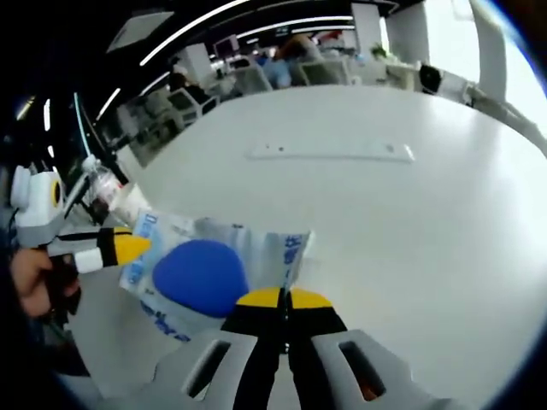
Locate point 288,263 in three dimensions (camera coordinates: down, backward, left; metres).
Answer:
(0.044, -0.138, -0.005)

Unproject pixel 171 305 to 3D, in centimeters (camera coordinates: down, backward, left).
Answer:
(9.0, -12.6, 10.2)

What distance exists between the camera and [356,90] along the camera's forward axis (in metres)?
0.550

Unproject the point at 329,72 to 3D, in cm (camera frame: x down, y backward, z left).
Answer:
(-121.8, -124.9, -42.2)

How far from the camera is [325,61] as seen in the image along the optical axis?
1.140m

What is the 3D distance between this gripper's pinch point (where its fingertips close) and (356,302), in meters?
0.062

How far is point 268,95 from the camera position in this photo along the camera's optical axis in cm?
70.8

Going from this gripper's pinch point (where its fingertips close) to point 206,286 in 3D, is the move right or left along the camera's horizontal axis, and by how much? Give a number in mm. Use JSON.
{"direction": "left", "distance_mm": 76}

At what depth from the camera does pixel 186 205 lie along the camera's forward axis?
11.03 inches

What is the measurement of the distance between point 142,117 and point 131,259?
16.899ft

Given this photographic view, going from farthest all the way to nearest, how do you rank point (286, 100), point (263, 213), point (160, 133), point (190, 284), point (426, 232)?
point (160, 133) → point (286, 100) → point (263, 213) → point (426, 232) → point (190, 284)

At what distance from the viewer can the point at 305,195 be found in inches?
9.25

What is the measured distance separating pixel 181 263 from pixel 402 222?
0.240m

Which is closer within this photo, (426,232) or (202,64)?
(426,232)

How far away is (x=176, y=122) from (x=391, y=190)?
485.3 centimetres

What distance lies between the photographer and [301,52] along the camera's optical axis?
3.857 feet

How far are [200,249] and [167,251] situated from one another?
0.172 feet

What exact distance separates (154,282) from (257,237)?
4.73 inches

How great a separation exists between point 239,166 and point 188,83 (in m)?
2.172

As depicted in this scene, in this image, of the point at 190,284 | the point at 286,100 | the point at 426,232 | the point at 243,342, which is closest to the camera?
the point at 243,342

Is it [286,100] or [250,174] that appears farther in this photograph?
[286,100]

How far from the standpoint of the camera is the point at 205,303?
124mm

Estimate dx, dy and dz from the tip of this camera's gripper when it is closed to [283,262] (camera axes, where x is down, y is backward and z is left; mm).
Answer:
(-12, -13, 10)

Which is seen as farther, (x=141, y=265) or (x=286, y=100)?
(x=286, y=100)

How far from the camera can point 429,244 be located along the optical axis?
0.481ft

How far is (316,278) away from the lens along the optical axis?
0.526 feet

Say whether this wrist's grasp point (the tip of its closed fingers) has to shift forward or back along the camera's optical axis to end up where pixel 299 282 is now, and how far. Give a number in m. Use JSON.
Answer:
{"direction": "forward", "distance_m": 0.034}
